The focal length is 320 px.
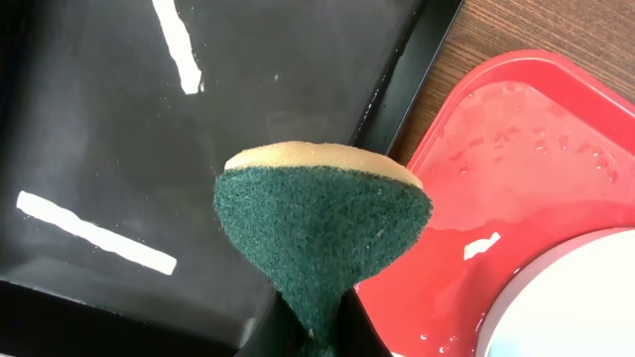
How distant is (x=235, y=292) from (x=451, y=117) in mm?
166

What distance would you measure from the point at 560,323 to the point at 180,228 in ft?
0.868

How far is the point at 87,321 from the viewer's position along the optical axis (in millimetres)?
185

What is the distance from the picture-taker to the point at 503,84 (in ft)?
0.591

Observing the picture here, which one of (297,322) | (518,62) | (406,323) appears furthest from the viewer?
(406,323)

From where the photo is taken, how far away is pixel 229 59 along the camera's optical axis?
16.5 centimetres

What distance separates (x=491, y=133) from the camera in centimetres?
18.7

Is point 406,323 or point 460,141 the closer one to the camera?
point 460,141

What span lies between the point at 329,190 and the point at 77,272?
7.58 inches

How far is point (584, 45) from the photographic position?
0.181m

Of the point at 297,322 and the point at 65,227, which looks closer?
the point at 297,322

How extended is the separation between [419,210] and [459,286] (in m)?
0.164

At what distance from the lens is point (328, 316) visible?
7.6cm

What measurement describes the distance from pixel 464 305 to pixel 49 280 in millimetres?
261

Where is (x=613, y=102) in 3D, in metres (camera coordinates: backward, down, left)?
(-0.172, -0.041, -0.159)

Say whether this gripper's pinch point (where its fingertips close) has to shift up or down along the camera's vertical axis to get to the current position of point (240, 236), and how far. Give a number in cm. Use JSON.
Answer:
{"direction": "up", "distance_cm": 2.0}

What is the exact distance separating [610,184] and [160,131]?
27.3 cm

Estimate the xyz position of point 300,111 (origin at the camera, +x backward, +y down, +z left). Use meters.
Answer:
(-0.175, -0.037, 0.010)

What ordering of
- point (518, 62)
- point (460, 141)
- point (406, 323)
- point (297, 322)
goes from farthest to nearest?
1. point (406, 323)
2. point (460, 141)
3. point (518, 62)
4. point (297, 322)

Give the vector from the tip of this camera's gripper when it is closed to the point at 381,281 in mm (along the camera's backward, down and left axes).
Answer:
(-112, 32, -41)

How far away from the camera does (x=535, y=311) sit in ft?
0.727

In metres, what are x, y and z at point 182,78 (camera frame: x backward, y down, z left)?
(-0.166, -0.052, 0.071)

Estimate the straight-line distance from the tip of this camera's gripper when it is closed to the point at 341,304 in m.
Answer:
0.021

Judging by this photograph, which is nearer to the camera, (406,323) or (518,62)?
(518,62)

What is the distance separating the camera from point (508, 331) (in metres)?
0.225

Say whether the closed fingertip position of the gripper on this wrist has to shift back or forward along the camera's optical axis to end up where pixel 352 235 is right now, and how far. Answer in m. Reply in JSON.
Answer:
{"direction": "back", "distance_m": 0.021}

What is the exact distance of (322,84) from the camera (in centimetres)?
17.2
